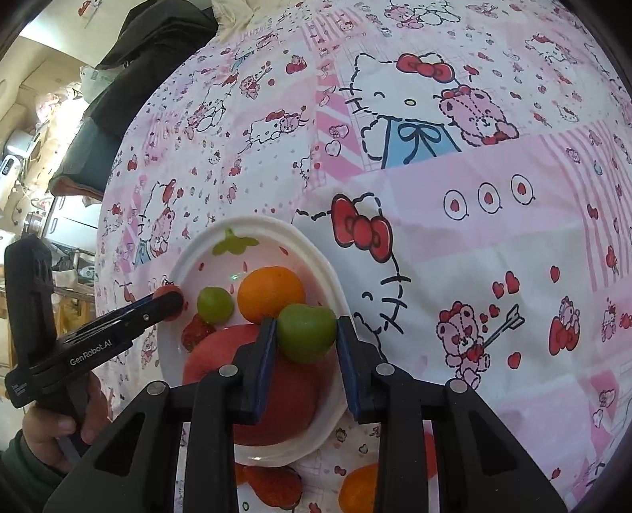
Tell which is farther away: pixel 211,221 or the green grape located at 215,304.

pixel 211,221

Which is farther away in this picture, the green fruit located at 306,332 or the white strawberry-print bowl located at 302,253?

the white strawberry-print bowl

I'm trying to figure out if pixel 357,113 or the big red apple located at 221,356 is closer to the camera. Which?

the big red apple located at 221,356

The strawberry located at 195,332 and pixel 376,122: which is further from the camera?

the strawberry located at 195,332

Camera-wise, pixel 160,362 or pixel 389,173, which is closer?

pixel 389,173

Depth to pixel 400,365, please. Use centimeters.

12.7 cm

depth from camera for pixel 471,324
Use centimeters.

10.9 cm

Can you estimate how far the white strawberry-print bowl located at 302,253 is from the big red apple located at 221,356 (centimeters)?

8.0 cm

